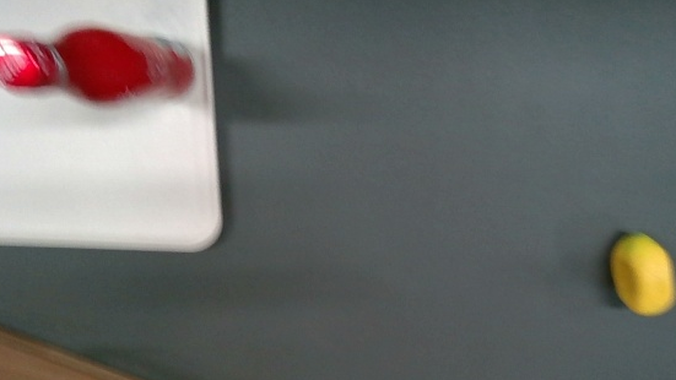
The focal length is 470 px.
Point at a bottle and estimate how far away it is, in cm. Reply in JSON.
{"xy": [98, 64], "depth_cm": 27.9}
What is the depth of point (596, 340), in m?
0.524
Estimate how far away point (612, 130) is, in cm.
44.5
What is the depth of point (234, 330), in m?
0.498
